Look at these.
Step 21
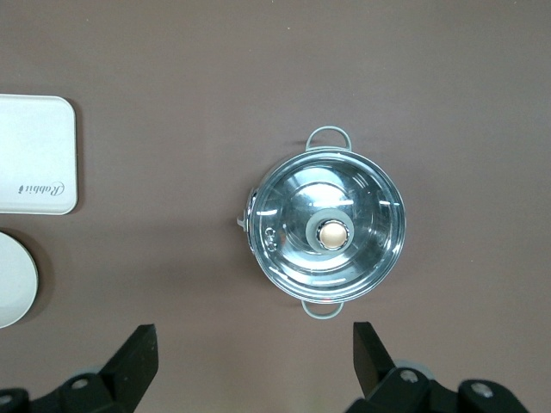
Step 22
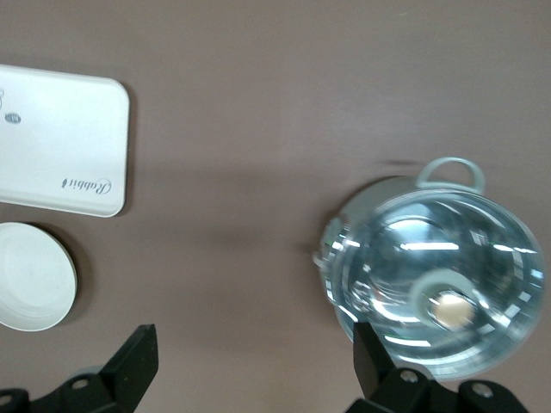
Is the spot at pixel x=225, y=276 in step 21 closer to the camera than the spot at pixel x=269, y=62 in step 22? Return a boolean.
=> false
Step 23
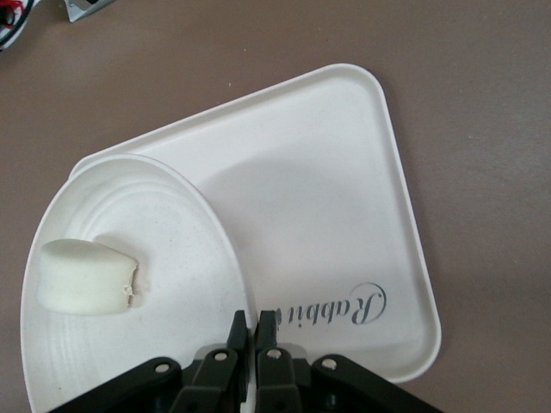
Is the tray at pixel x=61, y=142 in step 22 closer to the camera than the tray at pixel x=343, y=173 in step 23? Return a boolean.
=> false
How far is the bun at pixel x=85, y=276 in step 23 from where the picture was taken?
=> 17.6 cm
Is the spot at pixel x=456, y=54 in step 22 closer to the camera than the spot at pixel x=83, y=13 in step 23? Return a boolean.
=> false
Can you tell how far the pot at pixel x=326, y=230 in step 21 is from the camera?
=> 45.9 cm
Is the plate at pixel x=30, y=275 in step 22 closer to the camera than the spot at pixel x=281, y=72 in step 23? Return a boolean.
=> false
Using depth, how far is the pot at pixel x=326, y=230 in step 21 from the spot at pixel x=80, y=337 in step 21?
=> 55.8 cm
